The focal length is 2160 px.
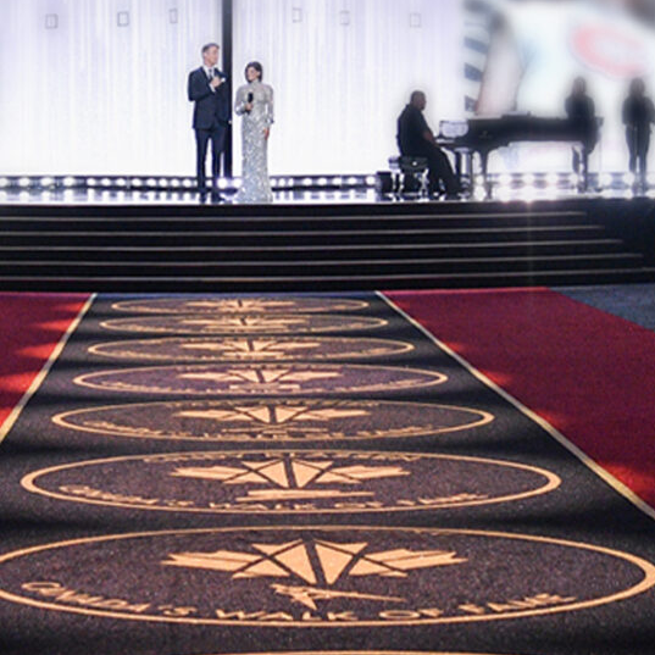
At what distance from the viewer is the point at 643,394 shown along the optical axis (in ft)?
41.9

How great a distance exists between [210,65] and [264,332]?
7.01 metres

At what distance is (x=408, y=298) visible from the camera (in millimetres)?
20536

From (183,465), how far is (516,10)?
2405 cm

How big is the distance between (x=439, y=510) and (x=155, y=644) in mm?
2596

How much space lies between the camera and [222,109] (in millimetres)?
24338

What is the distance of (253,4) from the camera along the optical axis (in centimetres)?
3207

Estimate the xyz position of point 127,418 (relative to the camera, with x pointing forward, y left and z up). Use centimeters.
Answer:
(1174, 109, -50)

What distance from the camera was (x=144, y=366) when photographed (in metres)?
14.5

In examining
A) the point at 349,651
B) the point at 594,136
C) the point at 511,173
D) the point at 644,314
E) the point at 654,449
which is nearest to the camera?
the point at 349,651

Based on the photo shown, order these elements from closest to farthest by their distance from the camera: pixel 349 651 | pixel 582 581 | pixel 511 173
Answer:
1. pixel 349 651
2. pixel 582 581
3. pixel 511 173

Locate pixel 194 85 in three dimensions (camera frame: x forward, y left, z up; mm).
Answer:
(23930, 1482, 2693)

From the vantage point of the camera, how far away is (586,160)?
87.3 ft

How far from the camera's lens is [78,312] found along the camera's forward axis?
19.0 metres

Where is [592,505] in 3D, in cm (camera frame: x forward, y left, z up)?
(892, -109, -73)

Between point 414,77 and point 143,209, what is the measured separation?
36.8 feet

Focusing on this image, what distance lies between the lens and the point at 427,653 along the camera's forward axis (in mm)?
6285

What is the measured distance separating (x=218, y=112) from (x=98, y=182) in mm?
5530

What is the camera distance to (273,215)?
74.9ft

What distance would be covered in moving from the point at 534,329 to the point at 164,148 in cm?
1624

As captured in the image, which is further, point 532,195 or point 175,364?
point 532,195

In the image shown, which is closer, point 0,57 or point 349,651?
point 349,651

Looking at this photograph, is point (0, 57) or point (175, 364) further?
point (0, 57)
